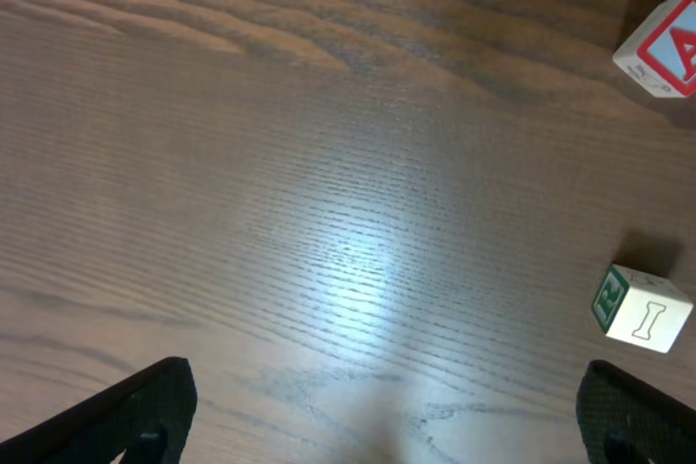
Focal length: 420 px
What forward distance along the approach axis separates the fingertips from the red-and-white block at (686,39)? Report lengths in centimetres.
Roughly 11.1 centimetres.
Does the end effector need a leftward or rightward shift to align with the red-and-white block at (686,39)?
Right.
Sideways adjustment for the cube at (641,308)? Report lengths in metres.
0.126 metres to the right.
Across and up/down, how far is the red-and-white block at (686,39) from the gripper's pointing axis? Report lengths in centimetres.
12.2 centimetres to the right / 6.9 centimetres up.
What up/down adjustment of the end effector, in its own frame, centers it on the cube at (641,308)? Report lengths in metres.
0.049 metres down.
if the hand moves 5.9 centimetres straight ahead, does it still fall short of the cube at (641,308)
Yes.
